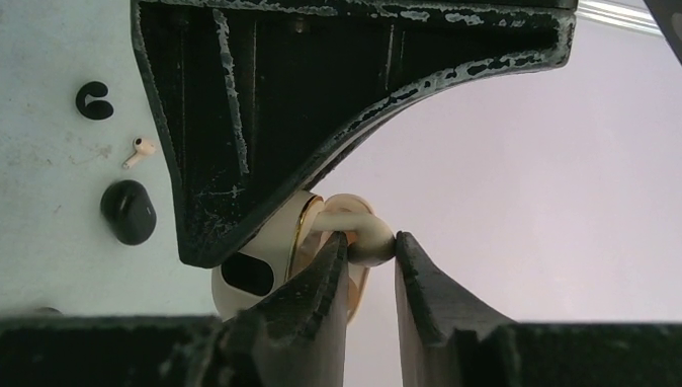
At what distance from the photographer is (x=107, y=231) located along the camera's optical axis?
381mm

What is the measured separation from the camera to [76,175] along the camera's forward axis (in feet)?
1.074

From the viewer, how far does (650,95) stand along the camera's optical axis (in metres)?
0.760

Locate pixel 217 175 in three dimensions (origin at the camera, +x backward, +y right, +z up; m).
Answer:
(-0.126, -0.035, 0.005)

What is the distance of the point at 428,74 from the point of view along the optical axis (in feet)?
0.307

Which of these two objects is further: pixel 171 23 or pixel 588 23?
pixel 588 23

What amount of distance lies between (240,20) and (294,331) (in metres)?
0.073

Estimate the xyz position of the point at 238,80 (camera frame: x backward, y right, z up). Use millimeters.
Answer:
(-112, -26, 29)

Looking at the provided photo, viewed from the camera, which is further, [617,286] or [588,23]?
[588,23]

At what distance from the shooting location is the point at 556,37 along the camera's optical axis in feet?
0.266

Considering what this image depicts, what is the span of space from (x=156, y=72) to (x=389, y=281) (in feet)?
2.225

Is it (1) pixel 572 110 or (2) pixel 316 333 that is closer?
(2) pixel 316 333

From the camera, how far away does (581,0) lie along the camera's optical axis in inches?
28.80

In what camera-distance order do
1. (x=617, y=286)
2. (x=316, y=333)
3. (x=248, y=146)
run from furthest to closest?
(x=617, y=286), (x=248, y=146), (x=316, y=333)

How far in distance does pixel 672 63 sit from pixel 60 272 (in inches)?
38.75

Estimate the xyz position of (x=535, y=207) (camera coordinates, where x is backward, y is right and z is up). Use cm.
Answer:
(-75.0, 34.6, -2.4)

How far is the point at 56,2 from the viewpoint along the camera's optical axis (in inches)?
10.68

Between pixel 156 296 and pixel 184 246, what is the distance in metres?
0.399

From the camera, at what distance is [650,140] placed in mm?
748

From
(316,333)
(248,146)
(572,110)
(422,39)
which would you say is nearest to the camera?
(316,333)

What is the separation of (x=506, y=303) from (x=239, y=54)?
0.727 m

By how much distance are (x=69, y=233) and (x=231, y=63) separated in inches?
11.61

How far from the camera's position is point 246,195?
0.410 ft
